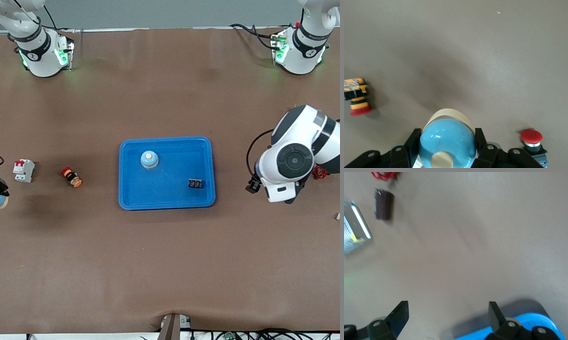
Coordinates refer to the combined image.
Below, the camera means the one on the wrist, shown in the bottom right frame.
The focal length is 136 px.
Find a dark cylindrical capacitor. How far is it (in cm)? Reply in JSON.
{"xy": [383, 204], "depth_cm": 28.8}
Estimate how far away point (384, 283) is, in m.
0.369
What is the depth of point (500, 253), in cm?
26.4
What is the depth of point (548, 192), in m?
0.219
